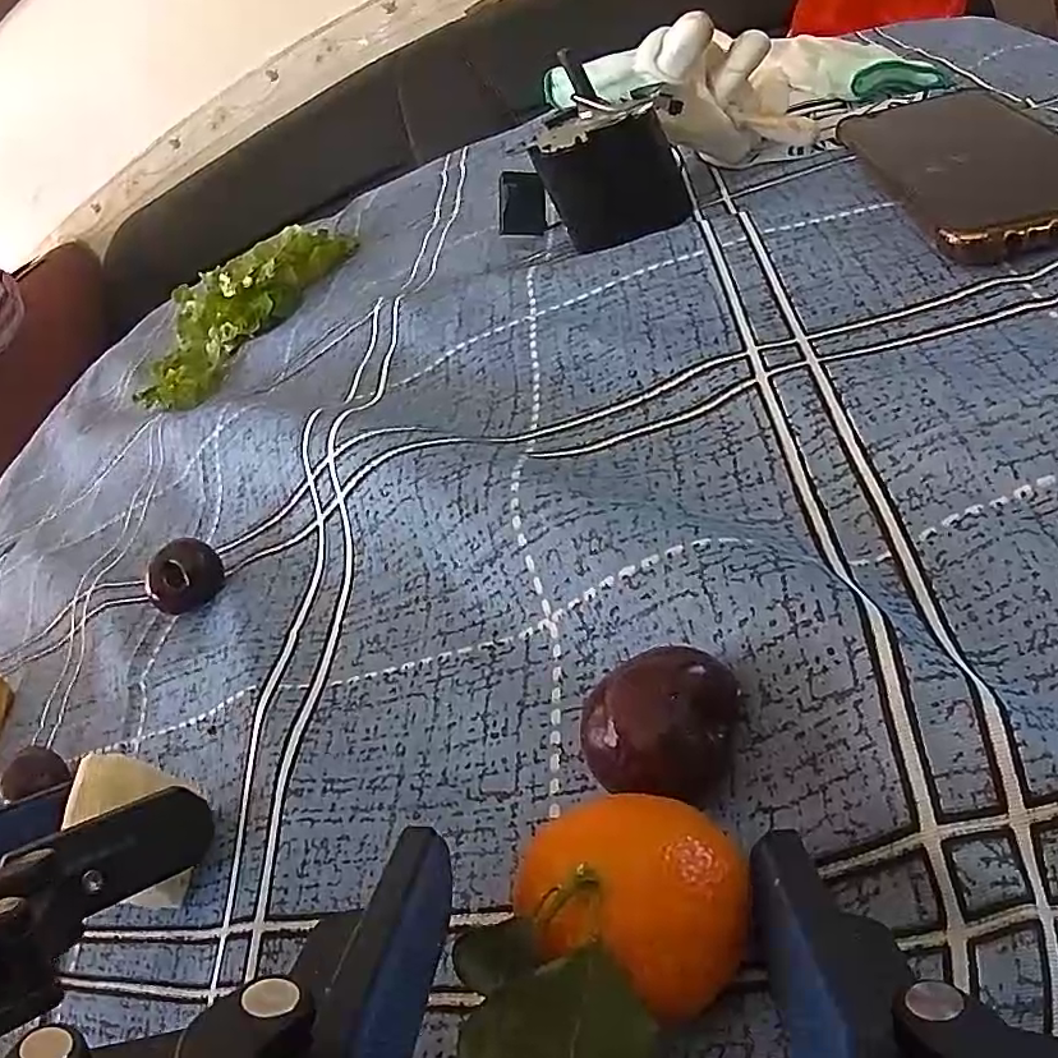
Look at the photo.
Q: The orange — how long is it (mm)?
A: Roughly 35 mm
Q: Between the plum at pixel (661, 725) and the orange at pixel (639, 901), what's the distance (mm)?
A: Roughly 34 mm
